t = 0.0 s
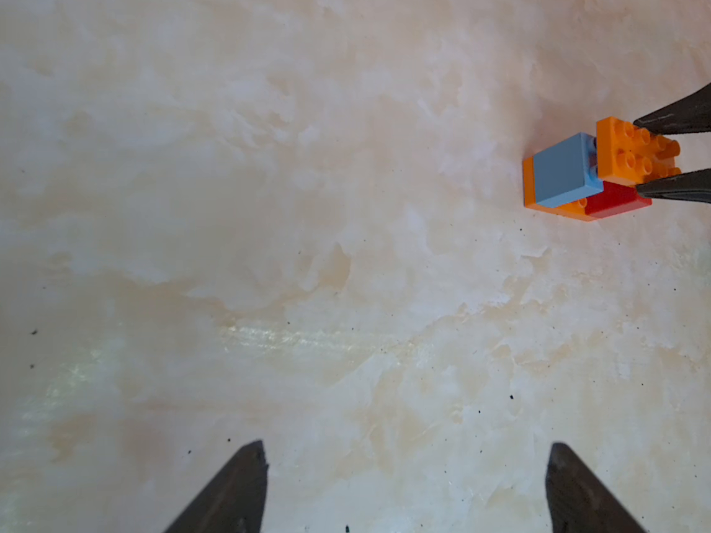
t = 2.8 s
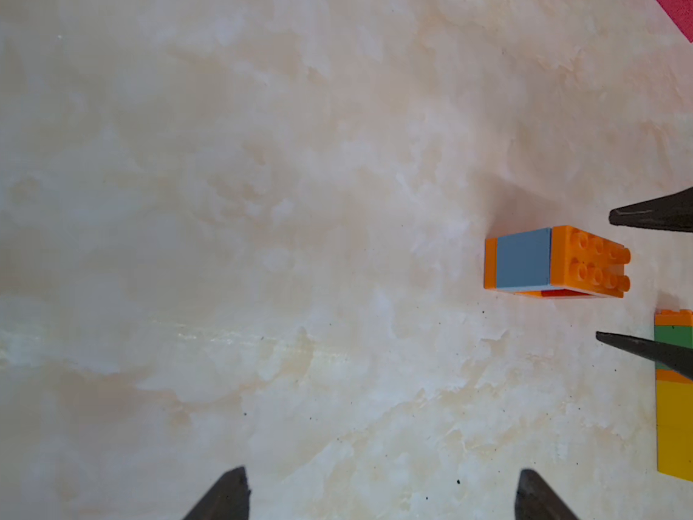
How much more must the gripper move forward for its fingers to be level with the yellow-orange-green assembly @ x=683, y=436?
Approximately 19.2 cm
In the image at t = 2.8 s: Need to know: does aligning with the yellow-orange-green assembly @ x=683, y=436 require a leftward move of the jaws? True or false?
False
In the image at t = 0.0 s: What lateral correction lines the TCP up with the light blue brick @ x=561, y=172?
Right: 9.3 cm
